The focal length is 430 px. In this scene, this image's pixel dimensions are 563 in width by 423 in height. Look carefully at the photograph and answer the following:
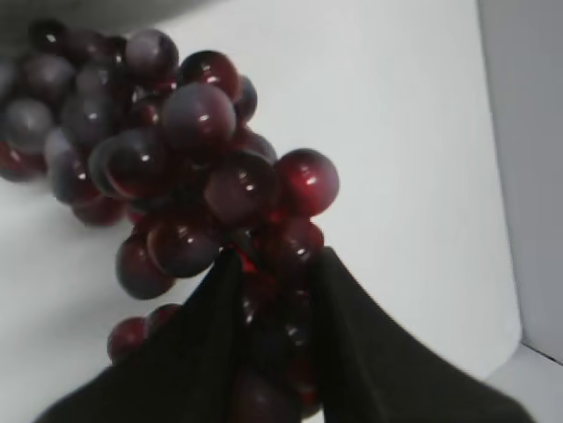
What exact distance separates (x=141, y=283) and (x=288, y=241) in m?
0.049

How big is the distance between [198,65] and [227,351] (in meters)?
0.086

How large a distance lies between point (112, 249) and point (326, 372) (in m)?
0.168

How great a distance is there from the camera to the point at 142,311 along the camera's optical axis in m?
0.237

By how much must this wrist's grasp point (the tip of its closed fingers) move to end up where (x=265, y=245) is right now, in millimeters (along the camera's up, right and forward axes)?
(12, -4, -2)

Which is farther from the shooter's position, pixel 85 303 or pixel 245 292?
pixel 85 303

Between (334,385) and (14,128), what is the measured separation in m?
0.135

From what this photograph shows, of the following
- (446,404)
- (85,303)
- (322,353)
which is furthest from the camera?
(85,303)

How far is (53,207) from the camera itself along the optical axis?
0.212 m

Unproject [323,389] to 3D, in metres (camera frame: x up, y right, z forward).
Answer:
(-0.045, 0.009, 0.101)

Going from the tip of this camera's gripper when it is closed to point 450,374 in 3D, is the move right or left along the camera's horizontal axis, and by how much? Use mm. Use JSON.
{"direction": "right", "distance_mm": 26}

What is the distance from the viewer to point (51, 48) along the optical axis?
163 millimetres

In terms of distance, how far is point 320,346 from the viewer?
10.2 centimetres

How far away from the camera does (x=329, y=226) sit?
291mm

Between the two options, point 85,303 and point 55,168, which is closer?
point 55,168

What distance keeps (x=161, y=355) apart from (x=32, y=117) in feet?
0.376

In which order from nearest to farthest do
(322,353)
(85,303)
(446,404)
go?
1. (446,404)
2. (322,353)
3. (85,303)

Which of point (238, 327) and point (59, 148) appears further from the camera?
point (59, 148)

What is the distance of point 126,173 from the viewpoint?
0.378 ft

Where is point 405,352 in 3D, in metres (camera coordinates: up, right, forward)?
(-0.026, 0.020, 0.072)

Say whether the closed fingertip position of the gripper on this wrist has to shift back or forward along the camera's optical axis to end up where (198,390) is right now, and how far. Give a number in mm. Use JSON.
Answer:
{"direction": "back", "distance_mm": 59}

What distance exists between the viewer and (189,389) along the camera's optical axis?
0.062 meters

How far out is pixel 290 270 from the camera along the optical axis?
113 millimetres

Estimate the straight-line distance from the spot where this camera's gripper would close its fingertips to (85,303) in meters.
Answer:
0.151

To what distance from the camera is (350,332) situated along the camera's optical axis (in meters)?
0.079

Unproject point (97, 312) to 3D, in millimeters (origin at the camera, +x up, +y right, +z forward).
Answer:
(-62, -98, 230)
